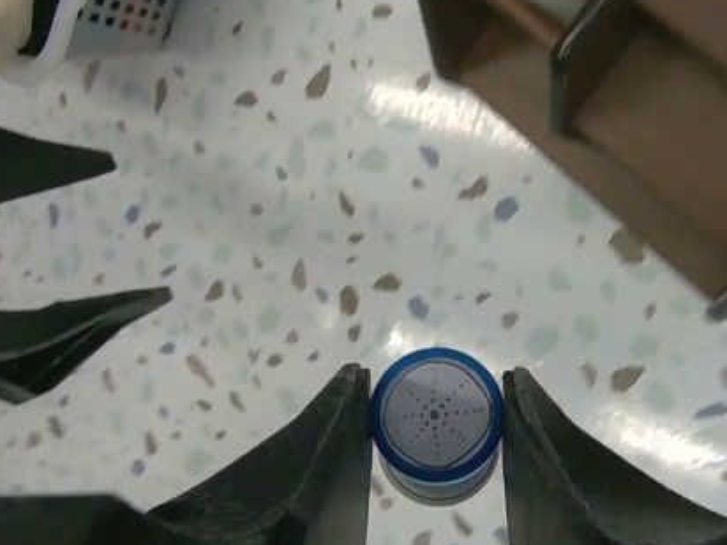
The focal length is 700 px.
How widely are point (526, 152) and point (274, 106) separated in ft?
0.583

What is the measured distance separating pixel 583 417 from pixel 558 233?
0.338 feet

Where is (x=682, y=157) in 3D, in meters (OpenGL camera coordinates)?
(0.124, 0.045, -0.260)

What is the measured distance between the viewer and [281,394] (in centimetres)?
48.1

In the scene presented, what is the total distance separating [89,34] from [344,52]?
0.506ft

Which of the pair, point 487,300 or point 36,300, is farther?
point 36,300

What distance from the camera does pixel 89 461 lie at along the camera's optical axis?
58.9 cm

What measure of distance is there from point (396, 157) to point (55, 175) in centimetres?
18.4

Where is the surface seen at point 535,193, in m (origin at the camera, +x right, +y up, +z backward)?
(0.096, 0.044, -0.380)

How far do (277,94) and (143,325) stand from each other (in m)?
0.207

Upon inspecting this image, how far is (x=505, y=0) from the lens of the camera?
252 millimetres

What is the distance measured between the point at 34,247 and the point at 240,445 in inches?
10.00

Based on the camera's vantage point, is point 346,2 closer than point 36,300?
Yes

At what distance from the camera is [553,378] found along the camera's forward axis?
1.250 feet

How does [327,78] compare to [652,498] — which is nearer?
[652,498]

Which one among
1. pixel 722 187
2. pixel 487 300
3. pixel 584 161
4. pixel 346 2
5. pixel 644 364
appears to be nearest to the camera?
pixel 722 187

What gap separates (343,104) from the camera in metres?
0.442

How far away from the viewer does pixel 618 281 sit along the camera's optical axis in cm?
35.9

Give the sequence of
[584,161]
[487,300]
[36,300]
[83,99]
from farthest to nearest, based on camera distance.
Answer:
[36,300] → [83,99] → [487,300] → [584,161]

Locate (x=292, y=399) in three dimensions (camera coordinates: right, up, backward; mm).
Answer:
(-48, -86, -477)

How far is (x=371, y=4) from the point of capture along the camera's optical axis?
0.427 meters

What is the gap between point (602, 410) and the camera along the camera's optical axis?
0.367 m

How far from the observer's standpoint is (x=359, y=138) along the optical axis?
437 millimetres
